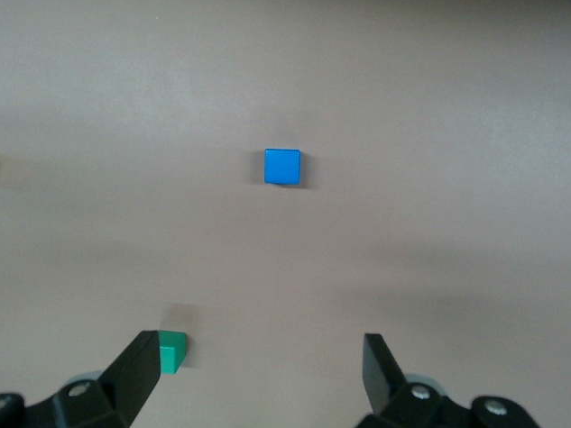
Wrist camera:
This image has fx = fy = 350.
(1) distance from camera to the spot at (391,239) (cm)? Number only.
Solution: 55.9
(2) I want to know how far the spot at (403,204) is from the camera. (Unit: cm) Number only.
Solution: 54.8
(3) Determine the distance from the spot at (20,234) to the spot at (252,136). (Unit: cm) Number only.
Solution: 43.5
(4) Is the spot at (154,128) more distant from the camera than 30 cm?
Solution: Yes.
